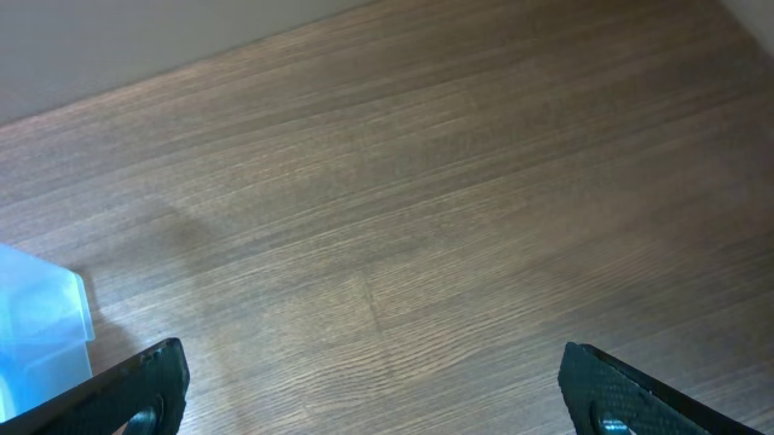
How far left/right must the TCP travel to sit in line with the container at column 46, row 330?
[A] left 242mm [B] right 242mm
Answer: [A] left 242mm
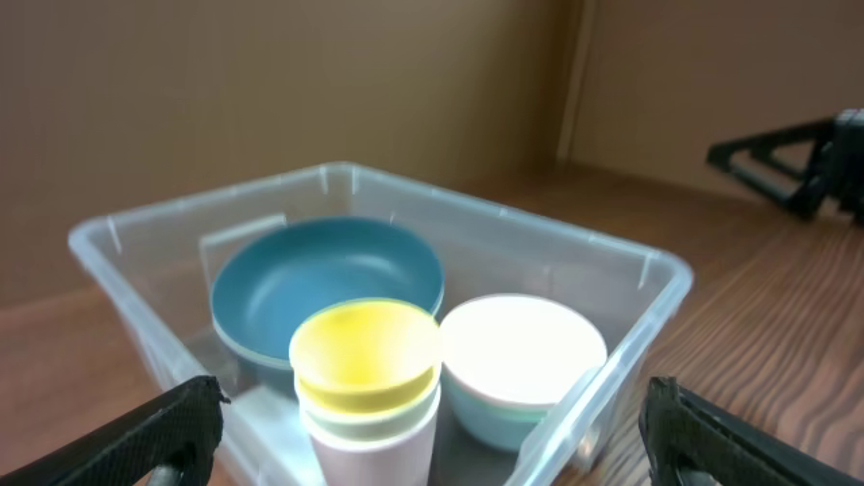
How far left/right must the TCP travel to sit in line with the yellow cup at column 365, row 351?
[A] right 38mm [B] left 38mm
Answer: [B] left 38mm
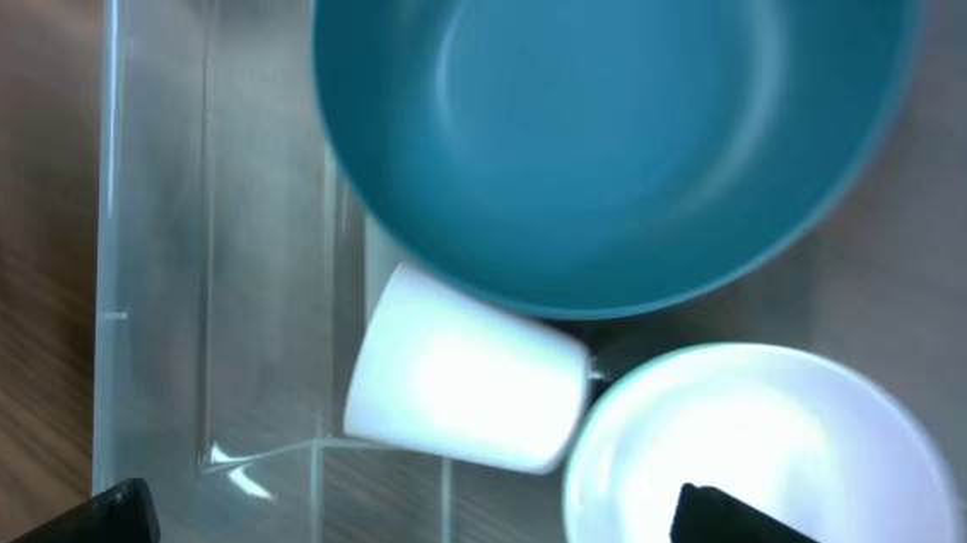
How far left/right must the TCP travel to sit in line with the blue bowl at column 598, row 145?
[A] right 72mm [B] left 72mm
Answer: [A] right 72mm
